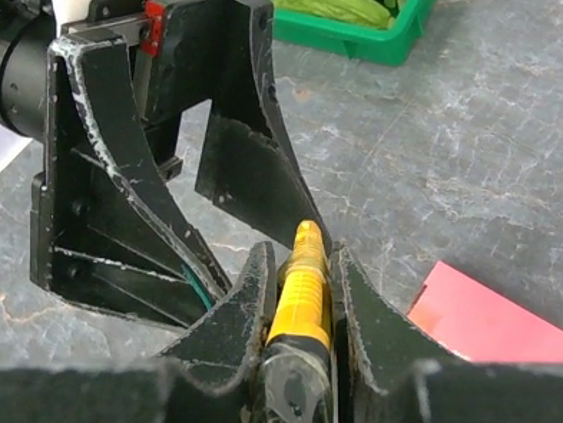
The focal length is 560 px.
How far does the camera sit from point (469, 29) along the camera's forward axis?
53.1 cm

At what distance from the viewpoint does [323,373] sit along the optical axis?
80 millimetres

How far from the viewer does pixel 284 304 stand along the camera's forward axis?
10.6cm

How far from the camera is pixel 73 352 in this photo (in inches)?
21.88

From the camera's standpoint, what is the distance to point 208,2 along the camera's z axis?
0.218 meters

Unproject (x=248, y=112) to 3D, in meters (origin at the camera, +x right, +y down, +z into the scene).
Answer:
(-0.014, -0.044, 0.248)

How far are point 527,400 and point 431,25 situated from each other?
571 millimetres

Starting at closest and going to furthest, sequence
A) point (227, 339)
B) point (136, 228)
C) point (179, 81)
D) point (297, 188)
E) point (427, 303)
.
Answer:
1. point (227, 339)
2. point (136, 228)
3. point (179, 81)
4. point (297, 188)
5. point (427, 303)

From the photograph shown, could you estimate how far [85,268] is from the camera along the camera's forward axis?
212mm

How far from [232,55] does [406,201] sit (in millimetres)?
286

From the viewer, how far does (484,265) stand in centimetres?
44.1

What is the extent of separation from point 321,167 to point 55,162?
372 millimetres

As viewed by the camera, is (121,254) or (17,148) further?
(17,148)

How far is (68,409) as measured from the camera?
0.112 ft

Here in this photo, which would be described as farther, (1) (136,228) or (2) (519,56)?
(2) (519,56)

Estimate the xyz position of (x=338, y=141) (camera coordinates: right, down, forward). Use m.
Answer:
(0.056, -0.068, 0.538)

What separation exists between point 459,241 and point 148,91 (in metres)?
0.318

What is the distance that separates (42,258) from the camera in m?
0.201

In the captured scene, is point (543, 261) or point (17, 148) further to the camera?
point (17, 148)

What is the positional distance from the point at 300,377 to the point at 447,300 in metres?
0.362

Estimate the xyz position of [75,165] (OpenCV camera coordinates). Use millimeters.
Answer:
(-67, -15, 186)

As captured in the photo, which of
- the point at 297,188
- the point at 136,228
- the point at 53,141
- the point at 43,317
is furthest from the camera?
the point at 43,317

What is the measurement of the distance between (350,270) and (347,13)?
17.68 inches
